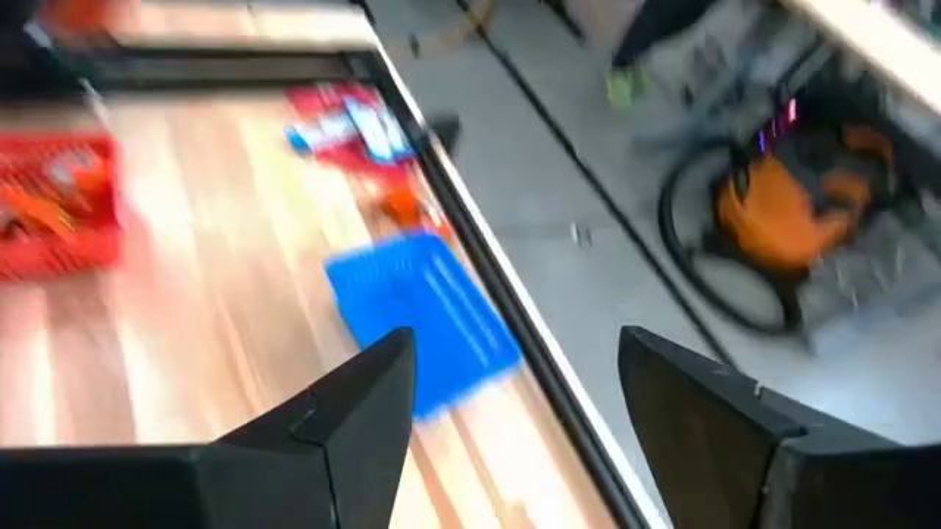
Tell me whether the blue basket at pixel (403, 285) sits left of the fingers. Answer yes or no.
yes
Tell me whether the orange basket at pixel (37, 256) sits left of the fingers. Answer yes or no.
yes
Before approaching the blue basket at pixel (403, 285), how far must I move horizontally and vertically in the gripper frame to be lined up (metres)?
0.088 metres to the left, then 0.131 metres down
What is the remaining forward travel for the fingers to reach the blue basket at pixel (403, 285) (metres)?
0.342 metres
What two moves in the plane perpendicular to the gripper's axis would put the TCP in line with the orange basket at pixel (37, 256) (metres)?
0.337 metres to the left, then 0.061 metres down
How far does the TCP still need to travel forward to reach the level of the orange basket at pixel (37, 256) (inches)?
9.1 inches
